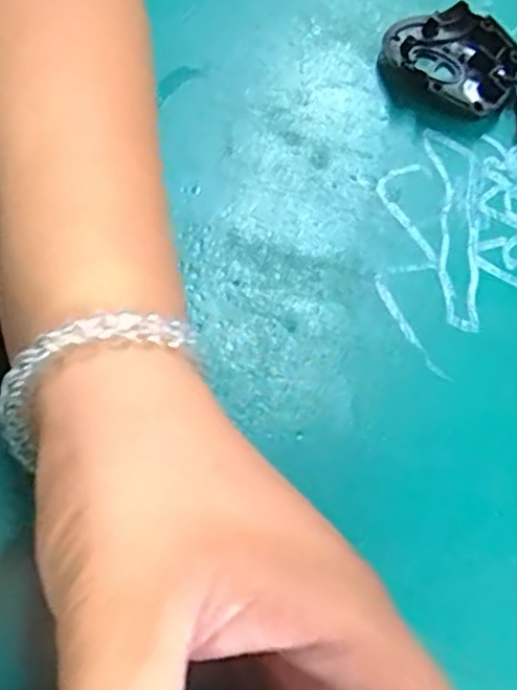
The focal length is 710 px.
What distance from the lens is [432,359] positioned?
26.6 centimetres

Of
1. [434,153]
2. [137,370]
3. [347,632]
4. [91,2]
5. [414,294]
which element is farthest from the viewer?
[434,153]

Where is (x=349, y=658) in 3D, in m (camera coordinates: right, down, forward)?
(0.017, 0.061, 0.147)

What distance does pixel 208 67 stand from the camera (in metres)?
0.312

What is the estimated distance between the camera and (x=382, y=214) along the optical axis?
28.8 cm

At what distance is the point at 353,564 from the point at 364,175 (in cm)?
18.2

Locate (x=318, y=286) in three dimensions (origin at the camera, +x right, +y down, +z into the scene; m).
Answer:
(0.023, -0.023, 0.272)

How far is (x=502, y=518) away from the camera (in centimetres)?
24.7

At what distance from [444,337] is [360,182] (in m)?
0.074

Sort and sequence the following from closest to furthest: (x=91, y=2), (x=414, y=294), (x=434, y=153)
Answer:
(x=91, y=2) < (x=414, y=294) < (x=434, y=153)

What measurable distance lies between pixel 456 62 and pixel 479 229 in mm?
88

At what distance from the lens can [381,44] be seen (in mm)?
317

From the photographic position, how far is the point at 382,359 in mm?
265

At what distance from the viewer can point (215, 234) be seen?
0.277 m

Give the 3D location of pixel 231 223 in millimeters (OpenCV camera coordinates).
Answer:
(-11, -49, 280)

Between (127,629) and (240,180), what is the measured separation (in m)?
0.198

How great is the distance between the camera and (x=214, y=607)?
144 mm

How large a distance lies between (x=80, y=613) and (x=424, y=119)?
25.4 cm

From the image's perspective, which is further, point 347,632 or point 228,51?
point 228,51

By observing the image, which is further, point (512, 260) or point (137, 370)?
point (512, 260)

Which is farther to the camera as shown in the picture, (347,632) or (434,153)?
(434,153)

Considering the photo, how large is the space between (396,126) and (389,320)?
96mm

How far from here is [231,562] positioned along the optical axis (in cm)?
14.8
